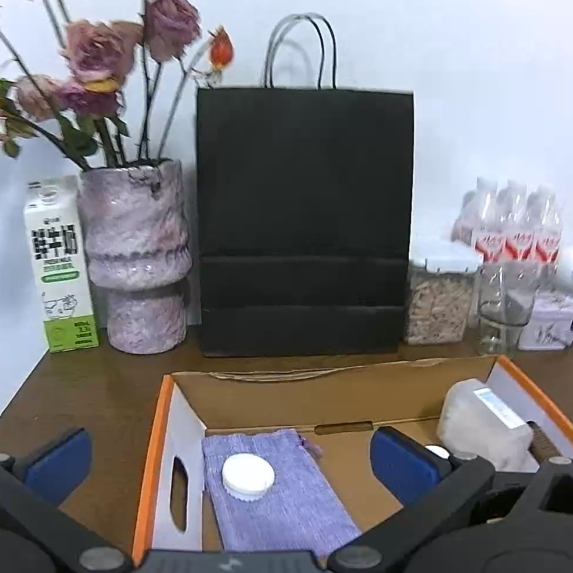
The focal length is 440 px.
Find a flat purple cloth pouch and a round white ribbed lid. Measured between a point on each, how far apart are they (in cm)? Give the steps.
Flat purple cloth pouch: pixel (294, 505), depth ≈ 32.0 cm
Round white ribbed lid: pixel (248, 476), depth ≈ 33.4 cm
Difference across the image ≈ 4.1 cm
Depth difference = 33.4 − 32.0 = 1.4 cm
Straight-line distance = √(difference across the image² + depth difference²) = √(4.1² + 1.4²) = 4.3 cm
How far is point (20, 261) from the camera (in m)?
0.640
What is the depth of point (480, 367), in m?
0.389
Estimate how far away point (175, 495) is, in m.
0.285
